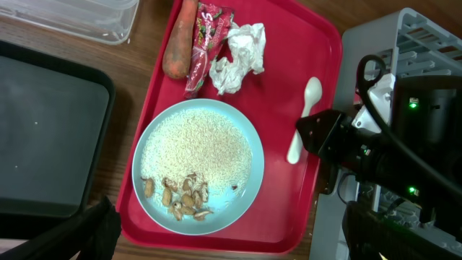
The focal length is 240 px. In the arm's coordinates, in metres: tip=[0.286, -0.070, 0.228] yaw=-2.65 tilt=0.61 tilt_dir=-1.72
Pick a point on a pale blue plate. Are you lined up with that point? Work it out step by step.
Pale blue plate: at (254, 173)
Spot straight below the gripper: (163, 157)
Gap right in the picture ≈ 0.135 m
Gap up in the picture ≈ -0.027 m
Picture right, in the arm's axes = (cos(yaw), sin(yaw)) = (cos(-2.65), sin(-2.65)) = (-0.882, -0.472)
Picture up, in the arm's axes = (-sin(yaw), cos(yaw)) = (0.472, -0.882)
Move = gap right × picture right + gap up × picture up = 0.135 × (-0.882, -0.472) + (-0.027) × (0.472, -0.882) = (-0.132, -0.040) m
Target = tip + move = (0.286, -0.070) + (-0.132, -0.040) = (0.154, -0.110) m
Distance to move = √((-0.132)² + (-0.040)²) = 0.138 m
Lined up (within 0.02 m)? 0.138 ≥ 0.02, so no
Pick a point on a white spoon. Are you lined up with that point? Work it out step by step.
White spoon: at (312, 92)
Spot straight below the gripper: (163, 157)
Gap right in the picture ≈ 0.252 m
Gap up in the picture ≈ 0.108 m
Picture right, in the arm's axes = (cos(yaw), sin(yaw)) = (cos(-2.65), sin(-2.65)) = (-0.882, -0.472)
Picture up, in the arm's axes = (-sin(yaw), cos(yaw)) = (0.472, -0.882)
Move = gap right × picture right + gap up × picture up = 0.252 × (-0.882, -0.472) + 0.108 × (0.472, -0.882) = (-0.171, -0.214) m
Target = tip + move = (0.286, -0.070) + (-0.171, -0.214) = (0.115, -0.284) m
Distance to move = √((-0.171)² + (-0.214)²) = 0.274 m
Lined up (within 0.02 m)? 0.274 ≥ 0.02, so no
